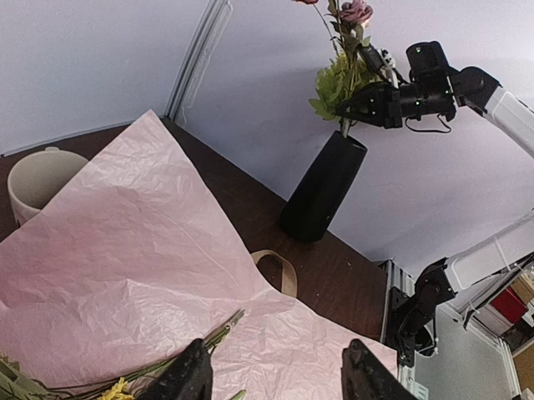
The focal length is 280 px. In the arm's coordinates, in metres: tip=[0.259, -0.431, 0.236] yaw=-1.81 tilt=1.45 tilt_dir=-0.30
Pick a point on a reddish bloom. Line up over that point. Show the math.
Reddish bloom: at (356, 12)
Spot straight below the gripper: below the image
Gap right in the image ≈ 0.035 m
Gap up in the image ≈ 0.387 m
Image right, in the arm's axes = (cos(yaw), sin(yaw)) = (cos(-1.81), sin(-1.81)) = (-0.237, -0.972)
Image up, in the arm's axes = (-sin(yaw), cos(yaw)) = (0.972, -0.237)
Move = gap right · image right + gap up · image up = 0.035 · (-0.237, -0.972) + 0.387 · (0.972, -0.237) = (0.368, -0.126) m
Goal = tip + move = (0.259, -0.431) + (0.368, -0.126) = (0.627, -0.557) m
Distance to move = √(0.368² + (-0.126)²) = 0.389 m
Lined up before moving (within 0.02 m)? 0.389 ≥ 0.02, so no
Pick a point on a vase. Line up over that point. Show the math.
Vase: at (309, 212)
Spot straight below the gripper: below the image
Gap right in the image ≈ 0.133 m
Gap up in the image ≈ 0.381 m
Image right, in the arm's axes = (cos(yaw), sin(yaw)) = (cos(-1.81), sin(-1.81)) = (-0.237, -0.972)
Image up, in the arm's axes = (-sin(yaw), cos(yaw)) = (0.972, -0.237)
Move = gap right · image right + gap up · image up = 0.133 · (-0.237, -0.972) + 0.381 · (0.972, -0.237) = (0.339, -0.220) m
Goal = tip + move = (0.259, -0.431) + (0.339, -0.220) = (0.598, -0.651) m
Distance to move = √(0.339² + (-0.220)²) = 0.404 m
Lined up before moving (within 0.02 m)? 0.404 ≥ 0.02, so no
